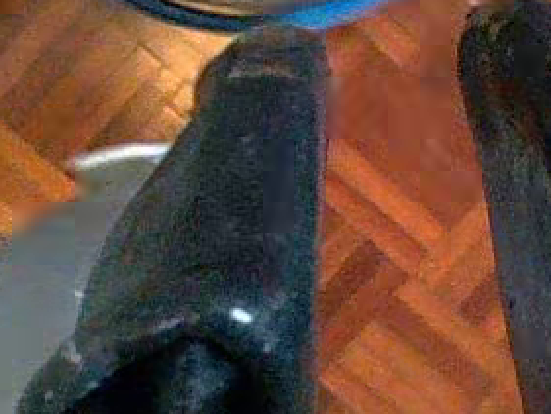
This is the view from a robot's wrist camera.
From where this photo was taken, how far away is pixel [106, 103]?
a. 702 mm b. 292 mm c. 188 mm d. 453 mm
a

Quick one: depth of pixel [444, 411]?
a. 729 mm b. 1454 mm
a

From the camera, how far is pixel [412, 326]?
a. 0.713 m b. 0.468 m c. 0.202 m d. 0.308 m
a

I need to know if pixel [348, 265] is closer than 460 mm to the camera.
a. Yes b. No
b

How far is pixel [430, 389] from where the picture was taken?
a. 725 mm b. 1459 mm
a

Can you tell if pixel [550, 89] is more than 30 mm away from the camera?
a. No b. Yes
b

